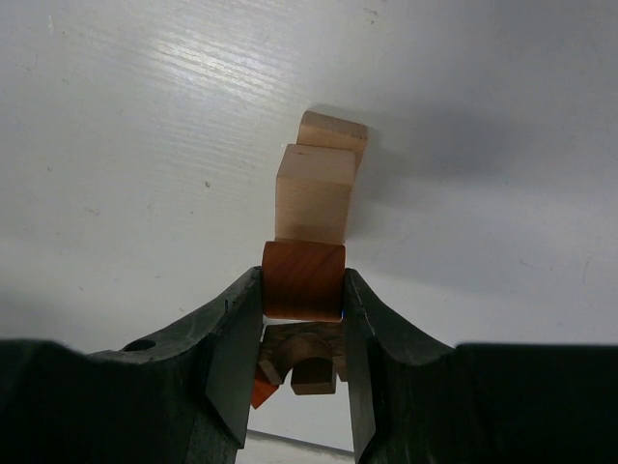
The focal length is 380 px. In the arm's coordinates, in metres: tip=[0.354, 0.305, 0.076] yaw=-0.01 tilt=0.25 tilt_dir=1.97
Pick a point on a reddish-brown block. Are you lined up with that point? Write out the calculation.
Reddish-brown block: pixel (303, 280)
Spot straight below the gripper: (303, 277)
Error right in the image ≈ 0.002 m
Error up in the image ≈ 0.005 m
Image right, in the arm's axes = (cos(yaw), sin(yaw)) = (cos(-0.01), sin(-0.01)) = (1.000, -0.010)
Image up, in the arm's axes = (-sin(yaw), cos(yaw)) = (0.010, 1.000)
Move = error right × image right + error up × image up = 0.002 × (1.000, -0.010) + 0.005 × (0.010, 1.000) = (0.002, 0.005) m
Target = tip + move = (0.354, 0.305) + (0.002, 0.005) = (0.356, 0.310) m
Length of the move = √(0.002² + 0.005²) = 0.005 m
Lined up (within 0.02 m)? 0.005 < 0.02, so yes
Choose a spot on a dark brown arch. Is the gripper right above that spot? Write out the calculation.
Dark brown arch: pixel (305, 358)
Spot straight below the gripper: (303, 277)
Error right in the image ≈ -0.009 m
Error up in the image ≈ -0.133 m
Image right, in the arm's axes = (cos(yaw), sin(yaw)) = (cos(-0.01), sin(-0.01)) = (1.000, -0.010)
Image up, in the arm's axes = (-sin(yaw), cos(yaw)) = (0.010, 1.000)
Move = error right × image right + error up × image up = -0.009 × (1.000, -0.010) + (-0.133) × (0.010, 1.000) = (-0.010, -0.133) m
Target = tip + move = (0.354, 0.305) + (-0.010, -0.133) = (0.344, 0.172) m
Length of the move = √((-0.010)² + (-0.133)²) = 0.133 m
Lined up (within 0.02 m)? 0.133 ≥ 0.02, so no
